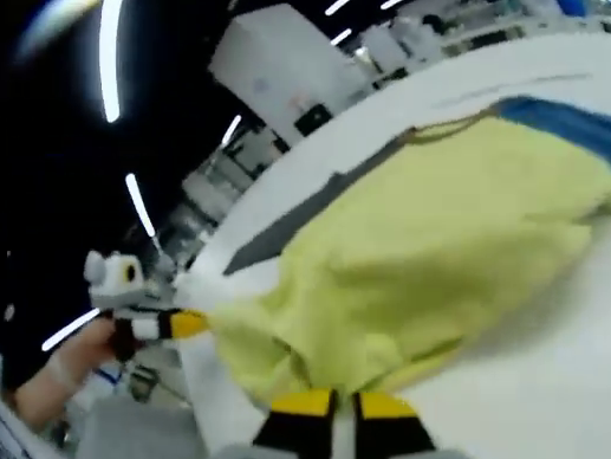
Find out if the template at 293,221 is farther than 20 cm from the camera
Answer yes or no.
yes
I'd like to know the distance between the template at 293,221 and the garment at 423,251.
approx. 28.0 cm
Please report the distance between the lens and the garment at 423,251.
approx. 14.5 cm
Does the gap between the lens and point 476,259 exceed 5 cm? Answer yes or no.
yes
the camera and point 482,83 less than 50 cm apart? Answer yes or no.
yes
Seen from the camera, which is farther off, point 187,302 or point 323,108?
point 323,108
